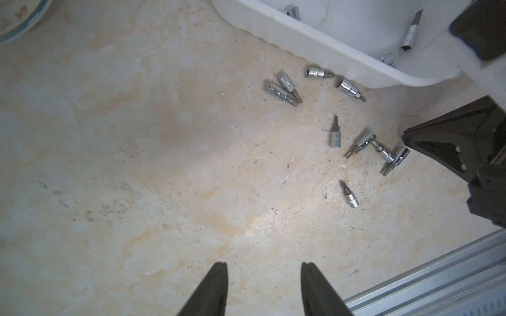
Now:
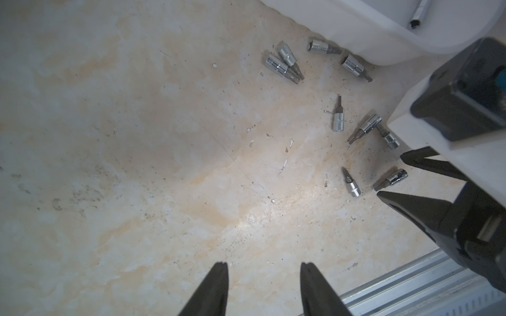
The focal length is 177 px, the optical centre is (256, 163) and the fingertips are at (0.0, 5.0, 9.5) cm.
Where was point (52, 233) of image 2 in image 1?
[85, 241]
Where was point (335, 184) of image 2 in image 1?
[334, 196]
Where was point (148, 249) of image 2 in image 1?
[165, 255]
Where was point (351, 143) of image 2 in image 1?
[349, 158]
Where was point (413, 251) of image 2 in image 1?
[414, 259]
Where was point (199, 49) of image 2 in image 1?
[209, 81]
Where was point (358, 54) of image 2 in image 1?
[352, 78]
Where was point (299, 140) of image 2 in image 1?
[300, 156]
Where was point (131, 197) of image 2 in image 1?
[151, 209]
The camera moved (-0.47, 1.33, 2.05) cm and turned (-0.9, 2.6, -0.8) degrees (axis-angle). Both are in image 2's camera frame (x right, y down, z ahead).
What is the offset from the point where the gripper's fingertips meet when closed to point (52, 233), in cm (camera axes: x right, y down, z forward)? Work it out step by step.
In image 1: (85, 241)
Lens distortion: small
With the camera's turn undone = (85, 241) rotated by (0.9, -2.6, 0.8) degrees = (69, 239)
Parallax in x = 69 - 52 = 17 px
Pixels from centre = 69 - 256 = -187 px
Depth = (focal length * move right - pixels from centre * move ahead) / parallax = (177 * (-0.47) - (-187) * 2.05) / 17 = (-83.19 - (-383.35)) / 17 = 300.16 / 17 = 17.7 cm
Right of the camera ~ -20.5 cm
Down from the camera ~ 6.5 cm
From the fingertips = (right, down, depth) - fingertips = (-20.5, 6.5, 17.7) - (0.0, 5.0, 9.5) = (-20.5, 1.5, 8.2) cm
Between the fingers? no
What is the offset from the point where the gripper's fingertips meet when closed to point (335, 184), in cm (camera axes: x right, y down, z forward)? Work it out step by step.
In image 1: (334, 196)
Lens distortion: small, but non-square pixels can throw off triangulation
Depth by eye ~ 20.7 cm
Right of the camera ~ 9.2 cm
Down from the camera ~ 2.3 cm
From the fingertips = (right, down, depth) - fingertips = (9.2, 2.3, 20.7) - (0.0, 5.0, 9.5) = (9.2, -2.7, 11.2) cm
Between the fingers? no
